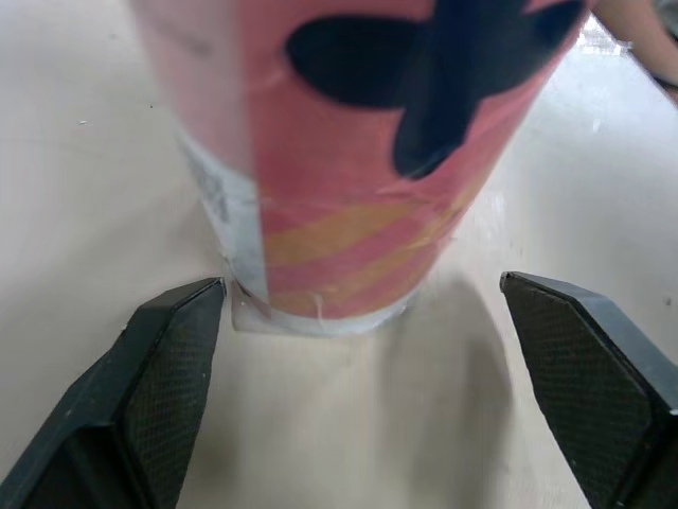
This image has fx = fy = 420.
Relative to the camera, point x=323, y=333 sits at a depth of 98 millimetres.
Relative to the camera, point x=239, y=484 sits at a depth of 83 millimetres.
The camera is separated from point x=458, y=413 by 95 millimetres.
